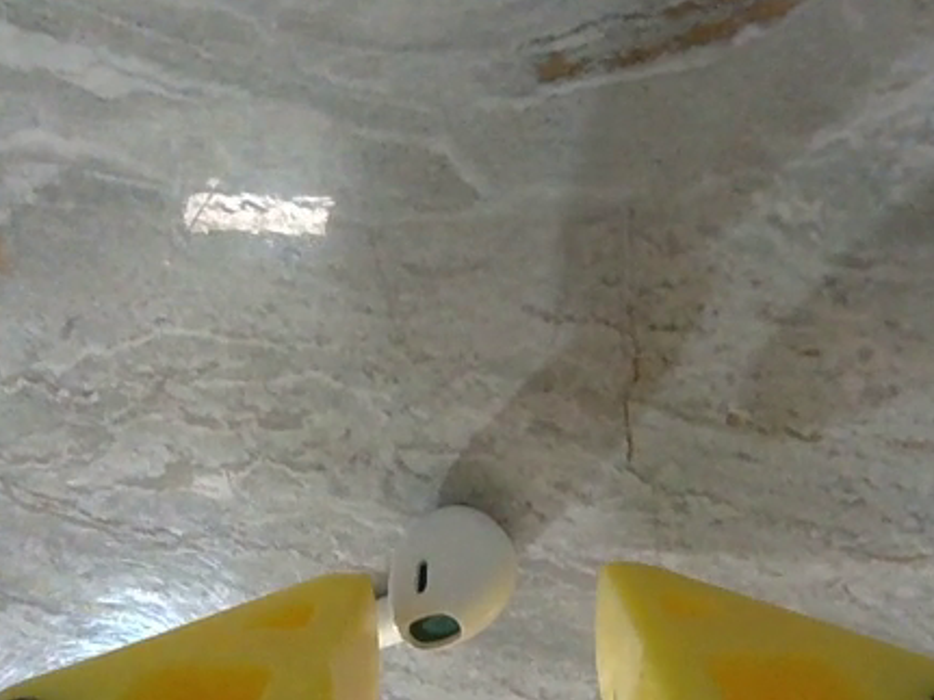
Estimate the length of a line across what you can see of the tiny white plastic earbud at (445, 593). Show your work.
Real size ≈ 1.5 cm
Edges: (445, 508), (445, 644)
Apparent size = 644 - 508 = 136 px
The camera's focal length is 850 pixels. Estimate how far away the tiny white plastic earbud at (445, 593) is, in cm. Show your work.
Depth = focal length · real size / apparent size = 850 · 1.5 / 136 = 9.4 cm
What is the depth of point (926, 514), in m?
0.092
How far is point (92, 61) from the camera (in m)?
0.081
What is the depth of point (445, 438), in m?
0.098
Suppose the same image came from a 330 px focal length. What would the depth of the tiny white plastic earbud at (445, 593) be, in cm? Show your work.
Depth = focal length · real size / apparent size = 330 · 1.5 / 136 = 3.6 cm
